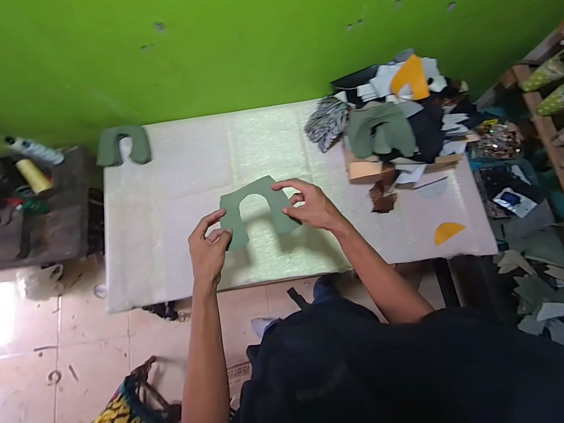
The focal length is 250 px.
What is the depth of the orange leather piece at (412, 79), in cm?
71.5
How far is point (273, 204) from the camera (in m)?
0.513
